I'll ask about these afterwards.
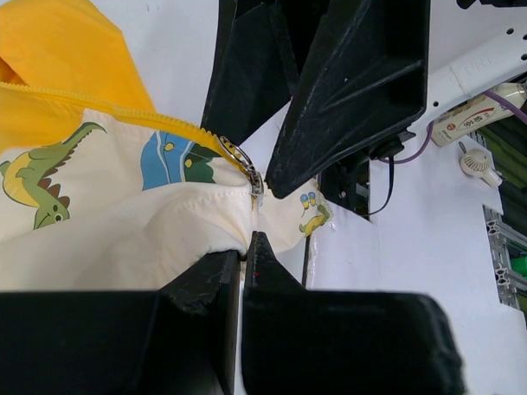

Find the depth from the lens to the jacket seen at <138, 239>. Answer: It's roughly 15.1 centimeters from the lens.
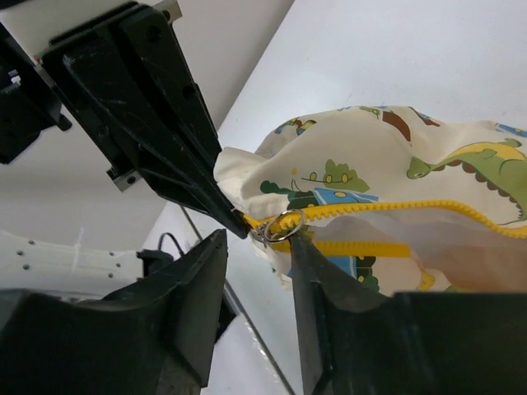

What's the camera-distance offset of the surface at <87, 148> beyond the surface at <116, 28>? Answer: The surface at <87, 148> sits 50.5 centimeters further back.
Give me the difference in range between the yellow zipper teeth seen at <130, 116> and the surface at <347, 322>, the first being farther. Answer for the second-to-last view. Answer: 14.9 centimeters.
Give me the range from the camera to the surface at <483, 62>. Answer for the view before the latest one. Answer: Its depth is about 41.5 centimeters.
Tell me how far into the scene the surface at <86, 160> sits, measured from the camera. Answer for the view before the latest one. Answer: It's about 19.0 centimeters away.
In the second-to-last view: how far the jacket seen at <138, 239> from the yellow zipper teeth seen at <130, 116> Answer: My estimate is 7.1 centimeters.
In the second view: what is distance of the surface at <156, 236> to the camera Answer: 80.7 centimeters or so.
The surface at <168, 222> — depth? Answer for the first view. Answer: That's 13.5 centimeters.
